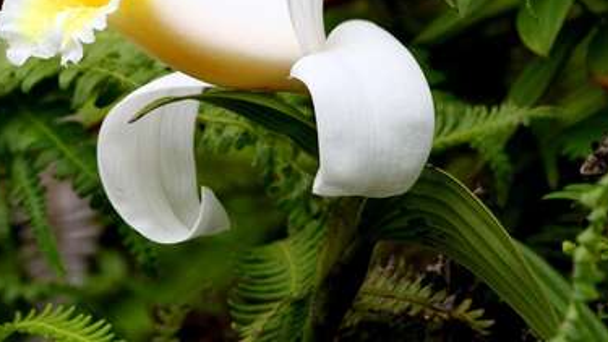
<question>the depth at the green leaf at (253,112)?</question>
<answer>21.7 in.</answer>
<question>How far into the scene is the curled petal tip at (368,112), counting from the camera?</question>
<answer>19.9 in.</answer>
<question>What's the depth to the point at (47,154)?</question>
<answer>27.2 in.</answer>
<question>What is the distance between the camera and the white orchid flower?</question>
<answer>21.5 in.</answer>
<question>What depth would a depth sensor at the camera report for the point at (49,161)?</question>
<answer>27.2 in.</answer>
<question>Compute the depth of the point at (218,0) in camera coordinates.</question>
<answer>21.4 in.</answer>
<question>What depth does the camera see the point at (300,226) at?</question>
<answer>25.8 in.</answer>
